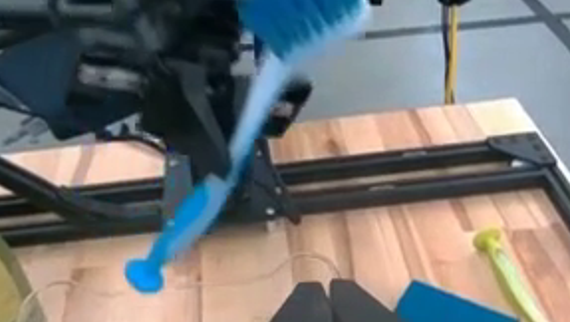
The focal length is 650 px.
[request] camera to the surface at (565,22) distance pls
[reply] 291.5 centimetres
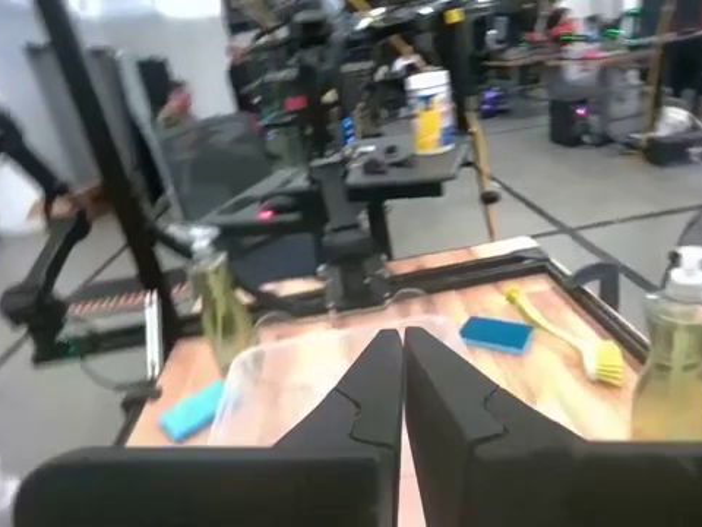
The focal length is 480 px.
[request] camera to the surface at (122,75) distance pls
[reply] 537.7 centimetres
